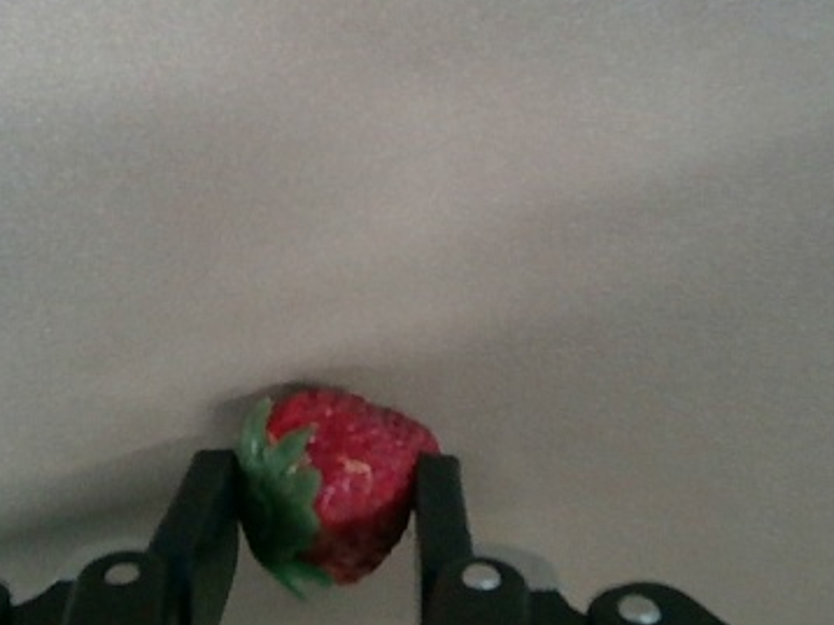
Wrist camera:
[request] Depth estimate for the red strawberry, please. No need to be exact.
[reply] 0.14 metres
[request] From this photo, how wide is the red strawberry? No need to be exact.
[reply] 0.03 metres
